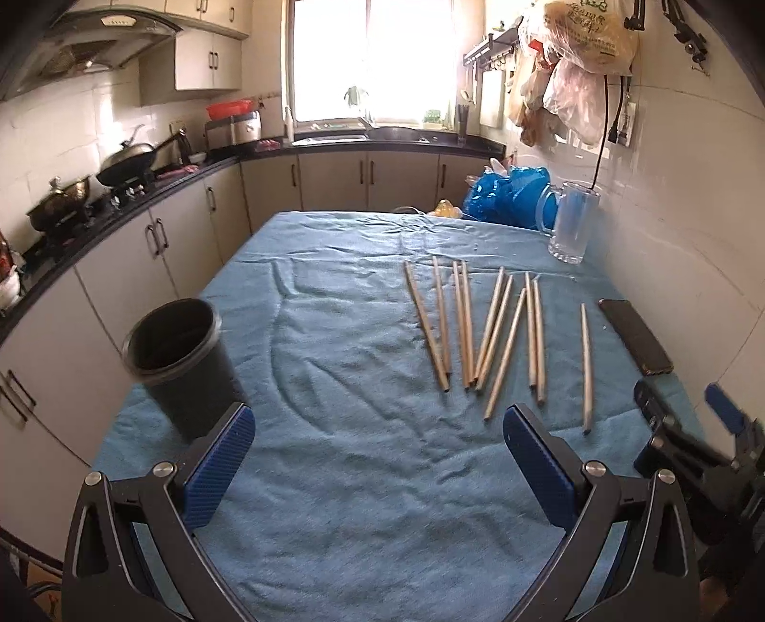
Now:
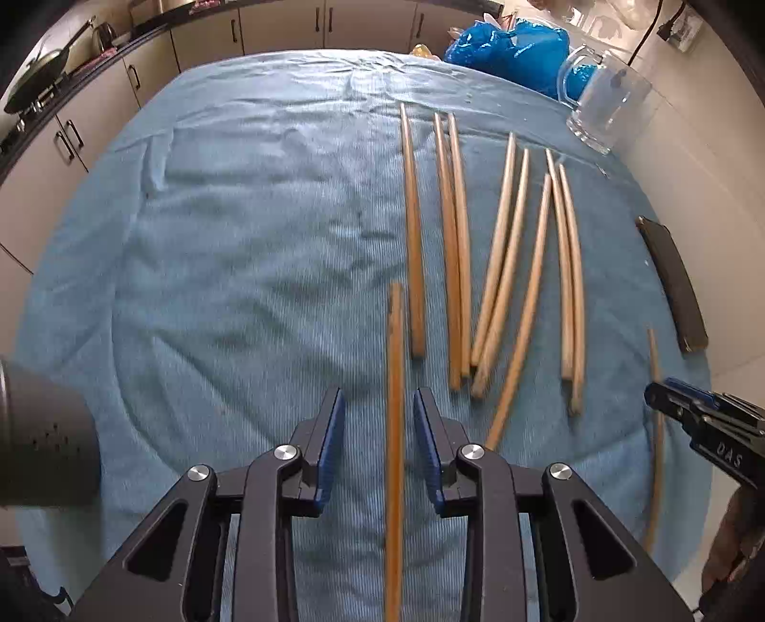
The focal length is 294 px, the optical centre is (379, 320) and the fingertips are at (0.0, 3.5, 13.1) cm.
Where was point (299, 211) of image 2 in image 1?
[384, 315]
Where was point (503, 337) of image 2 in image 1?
[491, 367]
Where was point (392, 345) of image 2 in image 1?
[436, 371]
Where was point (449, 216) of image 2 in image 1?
[461, 317]
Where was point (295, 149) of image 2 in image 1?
[376, 283]
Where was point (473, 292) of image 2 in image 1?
[474, 349]
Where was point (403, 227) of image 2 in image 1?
[438, 323]
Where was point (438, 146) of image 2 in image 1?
[455, 281]
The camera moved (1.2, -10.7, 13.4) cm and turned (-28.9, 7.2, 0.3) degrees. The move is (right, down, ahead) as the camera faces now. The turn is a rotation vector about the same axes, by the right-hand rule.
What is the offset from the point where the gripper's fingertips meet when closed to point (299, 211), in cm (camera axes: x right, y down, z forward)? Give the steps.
Match in image 1: (384, 315)
Lens distortion: too large to triangulate
Estimated depth ≈ 16.4 cm
Right of the camera ≈ -4.8 cm
Down from the camera ≈ -6.5 cm
Offset = (right, down, depth) − fingertips = (-4.8, -6.5, 16.4) − (0.0, 3.5, 13.1) = (-4.8, -10.0, 3.3) cm
If I closed now, would that point be between the fingertips? no
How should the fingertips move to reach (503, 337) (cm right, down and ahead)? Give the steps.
Match in image 1: (491, 367)
Lens distortion: small
Corrected for the turn = (491, 367) rotated by (28.9, -7.2, -0.3) degrees = (454, 214)
Disparity in y = 214 − 337 = -123 px
Pixels from centre = 214 − 320 = -106 px
Depth = (focal length × move down − pixels from centre × move ahead) ÷ disparity = (294 × (-10.7) − (-106) × 13.4) ÷ (-123) = (-3145.8 − (-1420.4)) ÷ (-123) = -1725.4 ÷ (-123) = 14.0 cm
Right of the camera ≈ 6.3 cm
Down from the camera ≈ 0.9 cm
Offset = (right, down, depth) − fingertips = (6.3, 0.9, 14.0) − (0.0, 3.5, 13.1) = (6.3, -2.6, 0.9) cm
If I closed now, would that point be between the fingertips? no
